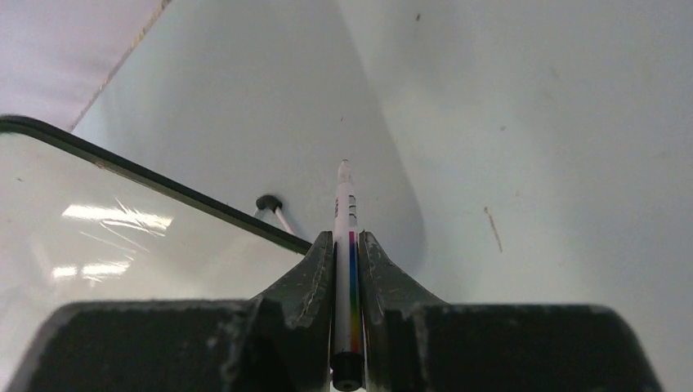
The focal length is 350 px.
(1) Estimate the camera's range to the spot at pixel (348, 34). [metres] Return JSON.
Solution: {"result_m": 0.237}
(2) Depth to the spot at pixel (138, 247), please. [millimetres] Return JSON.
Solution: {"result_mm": 179}
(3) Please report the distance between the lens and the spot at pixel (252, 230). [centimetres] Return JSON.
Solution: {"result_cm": 17.6}
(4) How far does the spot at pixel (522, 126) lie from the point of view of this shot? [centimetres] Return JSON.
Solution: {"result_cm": 17.7}
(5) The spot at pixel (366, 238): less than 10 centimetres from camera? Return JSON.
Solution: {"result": false}
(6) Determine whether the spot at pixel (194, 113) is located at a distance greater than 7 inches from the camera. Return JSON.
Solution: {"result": true}
